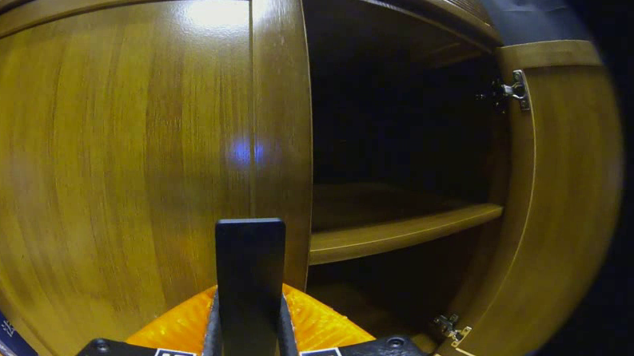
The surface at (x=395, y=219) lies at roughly 21.3 centimetres from the camera.
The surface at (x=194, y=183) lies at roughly 11.9 centimetres from the camera.
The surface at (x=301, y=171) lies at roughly 13.8 centimetres from the camera.
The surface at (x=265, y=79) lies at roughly 12.4 centimetres from the camera.
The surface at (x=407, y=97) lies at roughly 38.7 centimetres from the camera.
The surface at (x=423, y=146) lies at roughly 37.1 centimetres from the camera.
